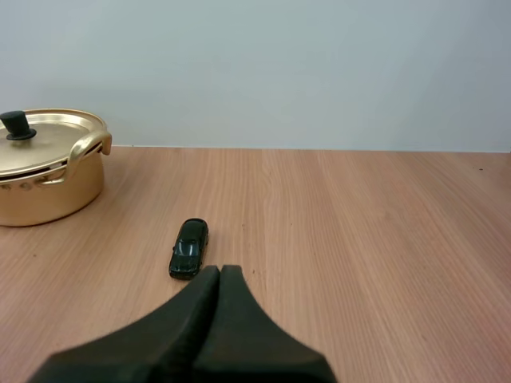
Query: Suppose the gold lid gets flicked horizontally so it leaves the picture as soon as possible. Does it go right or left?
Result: Left
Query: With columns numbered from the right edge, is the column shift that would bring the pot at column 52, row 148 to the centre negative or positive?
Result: Negative
